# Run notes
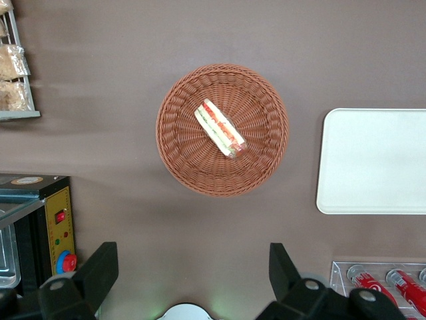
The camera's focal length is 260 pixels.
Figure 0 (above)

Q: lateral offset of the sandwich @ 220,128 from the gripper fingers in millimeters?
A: Roughly 25 mm to the right.
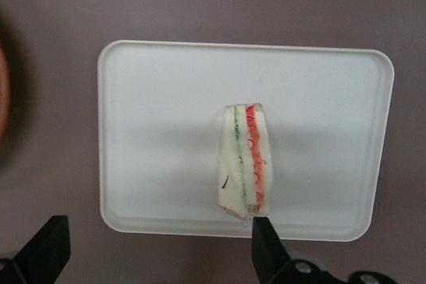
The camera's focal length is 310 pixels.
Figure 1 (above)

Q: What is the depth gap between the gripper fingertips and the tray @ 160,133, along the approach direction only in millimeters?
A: 261 mm along the approach axis.
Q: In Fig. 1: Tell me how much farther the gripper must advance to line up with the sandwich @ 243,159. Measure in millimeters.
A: Approx. 203 mm.
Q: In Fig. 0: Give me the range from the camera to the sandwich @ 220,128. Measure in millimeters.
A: Somewhere near 528 mm.
